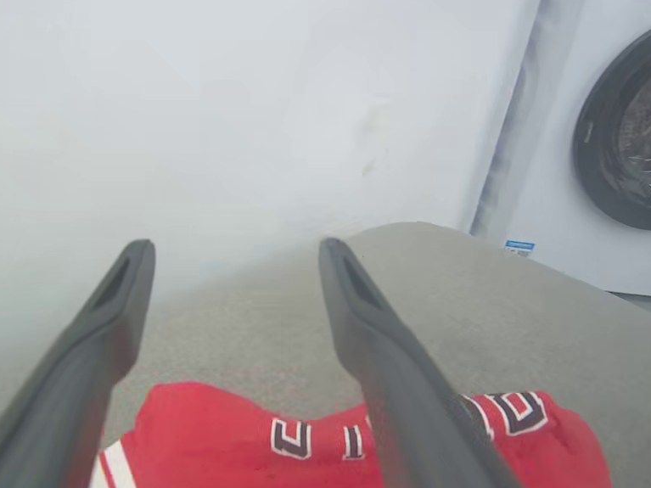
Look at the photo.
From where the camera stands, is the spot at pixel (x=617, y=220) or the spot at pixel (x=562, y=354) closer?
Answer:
spot at pixel (x=562, y=354)
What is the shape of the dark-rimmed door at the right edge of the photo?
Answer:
The dark-rimmed door is round.
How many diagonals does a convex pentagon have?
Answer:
A convex pentagon has five diagonals.
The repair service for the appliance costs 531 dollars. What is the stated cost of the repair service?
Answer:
531 dollars
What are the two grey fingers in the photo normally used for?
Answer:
They are normally used for grasping and holding objects.
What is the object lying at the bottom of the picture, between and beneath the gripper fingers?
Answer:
It is a red piece of clothing with white and black lettering.
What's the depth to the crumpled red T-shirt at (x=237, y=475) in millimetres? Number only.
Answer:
240
